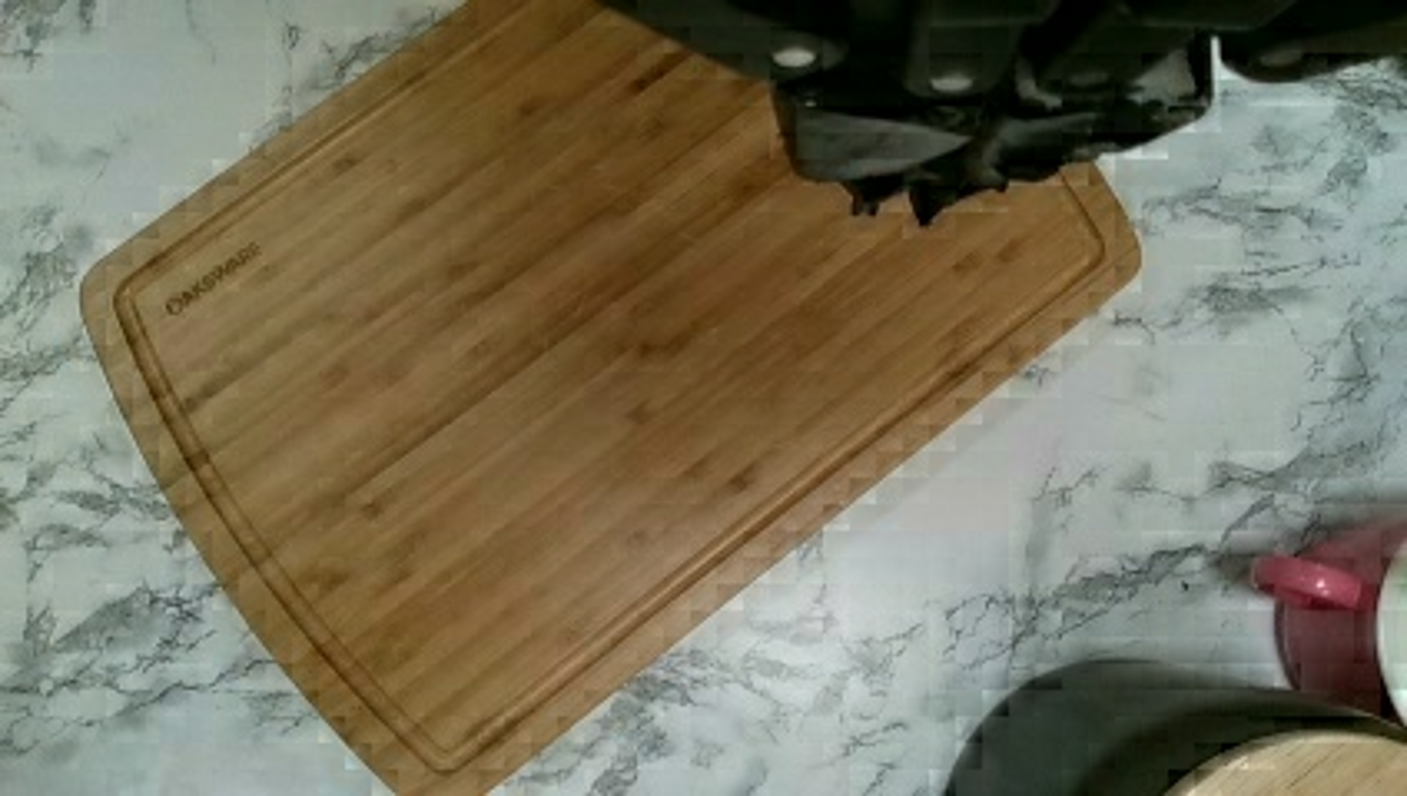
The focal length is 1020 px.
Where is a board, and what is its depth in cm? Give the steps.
Location: (582, 412)
Edge pixels: (401, 52), (788, 546)
Apparent size = √((788 - 401)² + (546 - 52)²) = 628 px
True size ≈ 29.0 cm
Depth = focal length × true size / apparent size = 1020 × 29.0 / 628 = 47.1 cm
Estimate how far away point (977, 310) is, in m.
0.455
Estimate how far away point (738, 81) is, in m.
0.477
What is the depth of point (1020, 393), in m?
0.466
